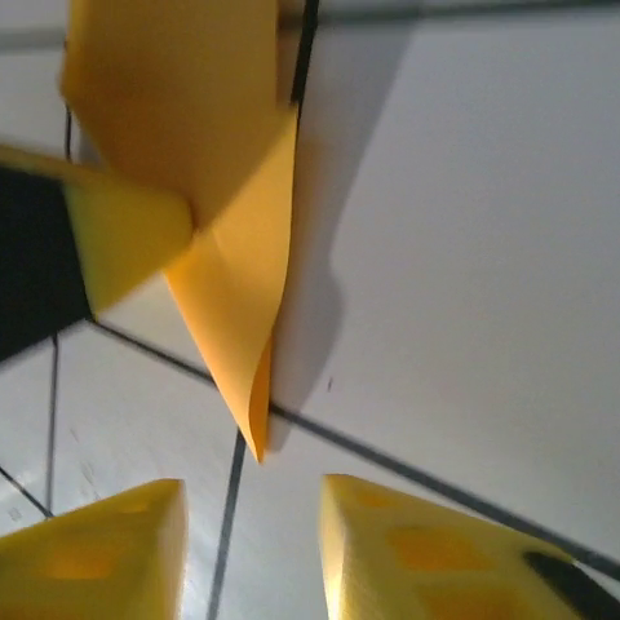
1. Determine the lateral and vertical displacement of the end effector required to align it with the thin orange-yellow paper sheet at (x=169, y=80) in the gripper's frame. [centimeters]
left by 2.3 cm, then up by 6.7 cm
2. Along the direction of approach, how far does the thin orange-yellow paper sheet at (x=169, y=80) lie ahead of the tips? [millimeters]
100 mm
